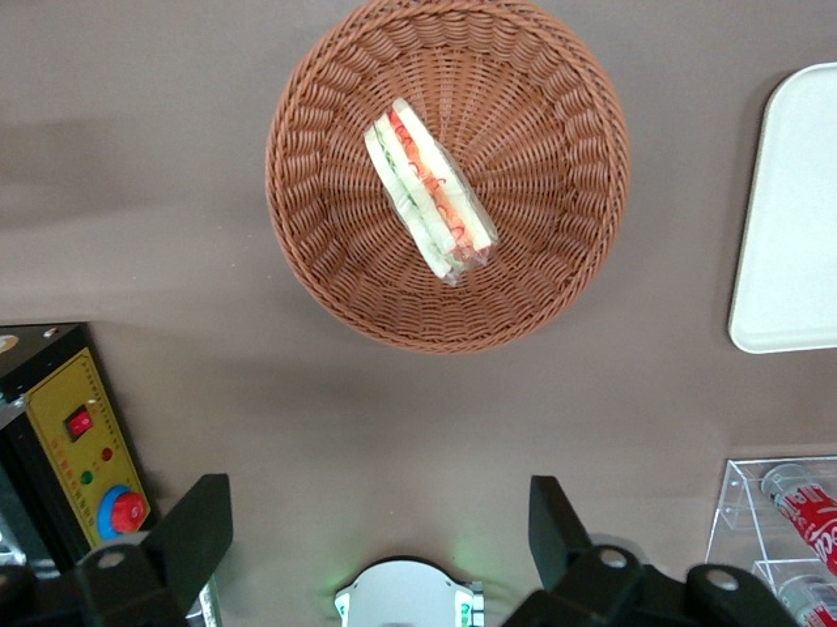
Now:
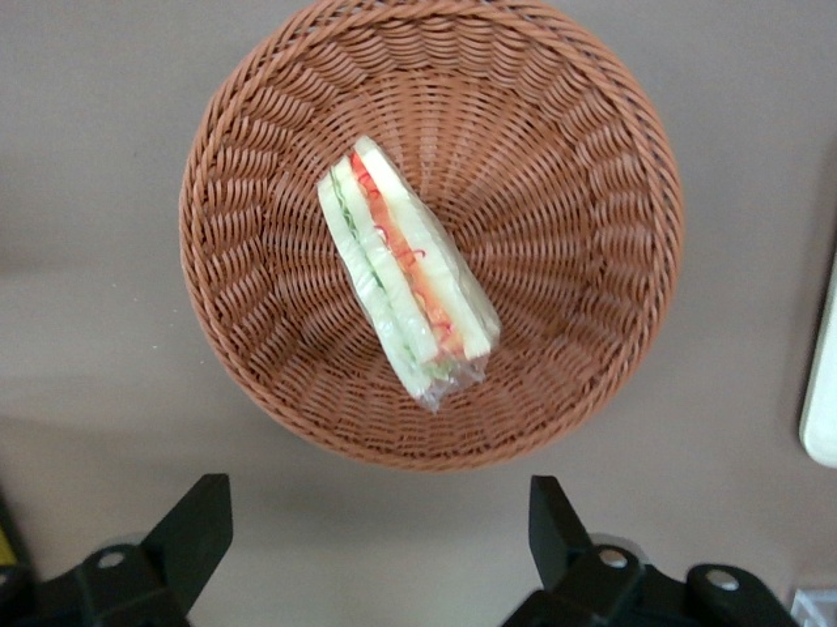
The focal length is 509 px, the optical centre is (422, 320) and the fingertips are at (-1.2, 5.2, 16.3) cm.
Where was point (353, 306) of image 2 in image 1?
[388, 228]
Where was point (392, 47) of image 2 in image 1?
[420, 32]
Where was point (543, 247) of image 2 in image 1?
[530, 182]
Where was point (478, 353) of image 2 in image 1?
[482, 246]
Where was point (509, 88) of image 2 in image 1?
[505, 61]
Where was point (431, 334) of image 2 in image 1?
[451, 234]
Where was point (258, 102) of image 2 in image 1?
[325, 73]
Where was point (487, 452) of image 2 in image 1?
[488, 337]
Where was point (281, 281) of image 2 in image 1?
[333, 210]
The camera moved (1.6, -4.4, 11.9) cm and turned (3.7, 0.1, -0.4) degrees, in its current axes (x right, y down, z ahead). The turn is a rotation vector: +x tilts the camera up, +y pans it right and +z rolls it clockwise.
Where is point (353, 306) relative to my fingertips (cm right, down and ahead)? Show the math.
Match in image 1: (388, 228)
Lens distortion: small
Without the rotation = (388, 228) rotated by (-3.7, -0.1, 0.4) degrees = (388, 261)
Shift in y = 261 − 306 = -45 px
Pixels from centre = 261 − 320 = -59 px
Depth = (focal length × move down − pixels from centre × move ahead) ÷ shift = (509 × (-4.4) − (-59) × 11.9) ÷ (-45) = (-2239.6 − (-702.1)) ÷ (-45) = -1537.5 ÷ (-45) = 34.2 cm
Right of the camera = (x − centre x) × depth ÷ focal length = (353 − 422) × 34.2 ÷ 509 = -4.6 cm
Down from the camera = (y − centre y) × depth ÷ focal length = (306 − 320) × 34.2 ÷ 509 = -0.9 cm
From the fingertips = (right, down, depth) − fingertips = (-4.6, -0.9, 34.2) − (-1.2, 5.2, 16.3) = (-3.4, -6.1, 17.9) cm
Would the fingertips close on that exact spot? no
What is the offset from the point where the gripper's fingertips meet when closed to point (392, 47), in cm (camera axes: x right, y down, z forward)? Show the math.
Match in image 1: (420, 32)
Lens distortion: small
Without the rotation = (420, 32) rotated by (-3.7, -0.1, 0.4) degrees = (421, 74)
Shift in x = 421 − 392 = 29 px
Pixels from centre = 421 − 422 = -1 px
Depth = (focal length × move right − pixels from centre × move ahead) ÷ shift = (509 × 1.6 − (-1) × 11.9) ÷ 29 = (814.4 − (-11.9)) ÷ 29 = 826.3 ÷ 29 = 28.5 cm
Right of the camera = (x − centre x) × depth ÷ focal length = (392 − 422) × 28.5 ÷ 509 = -1.7 cm
Down from the camera = (y − centre y) × depth ÷ focal length = (47 − 320) × 28.5 ÷ 509 = -15.3 cm
From the fingertips = (right, down, depth) − fingertips = (-1.7, -15.3, 28.5) − (-1.2, 5.2, 16.3) = (-0.5, -20.5, 12.2) cm
Would the fingertips close on that exact spot? no
